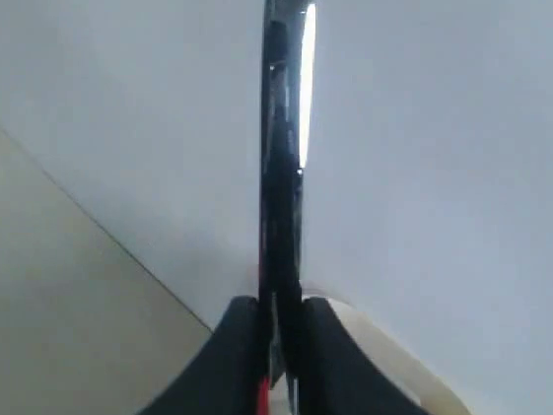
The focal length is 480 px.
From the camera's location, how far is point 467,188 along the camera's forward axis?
1.043 feet

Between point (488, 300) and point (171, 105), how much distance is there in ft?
1.04

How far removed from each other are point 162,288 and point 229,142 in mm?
200

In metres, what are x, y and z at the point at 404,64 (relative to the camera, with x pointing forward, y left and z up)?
(0.316, -0.084, 0.093)

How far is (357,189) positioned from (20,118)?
17.84 inches

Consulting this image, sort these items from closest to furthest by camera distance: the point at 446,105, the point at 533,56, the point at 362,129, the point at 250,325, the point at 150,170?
the point at 250,325 < the point at 533,56 < the point at 446,105 < the point at 362,129 < the point at 150,170

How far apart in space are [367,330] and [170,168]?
242 millimetres

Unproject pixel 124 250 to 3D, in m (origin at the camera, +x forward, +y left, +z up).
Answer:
(0.556, 0.173, -0.049)

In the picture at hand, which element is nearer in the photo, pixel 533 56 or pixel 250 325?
pixel 250 325

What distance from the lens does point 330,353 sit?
0.09m

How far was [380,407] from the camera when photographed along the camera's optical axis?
73 millimetres

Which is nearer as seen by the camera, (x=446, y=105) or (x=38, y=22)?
(x=446, y=105)

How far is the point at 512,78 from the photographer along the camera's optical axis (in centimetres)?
28.0

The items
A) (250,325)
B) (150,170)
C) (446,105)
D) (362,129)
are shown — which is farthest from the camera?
(150,170)

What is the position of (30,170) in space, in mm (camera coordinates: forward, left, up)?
(590, 297, 45)

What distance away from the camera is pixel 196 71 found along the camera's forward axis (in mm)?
429

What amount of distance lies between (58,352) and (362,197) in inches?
11.76

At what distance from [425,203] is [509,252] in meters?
0.06

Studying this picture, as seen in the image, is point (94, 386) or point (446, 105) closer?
point (446, 105)

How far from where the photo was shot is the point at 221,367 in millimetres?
85

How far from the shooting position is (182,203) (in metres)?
0.48

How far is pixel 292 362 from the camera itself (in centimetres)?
12.0

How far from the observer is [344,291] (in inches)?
15.83
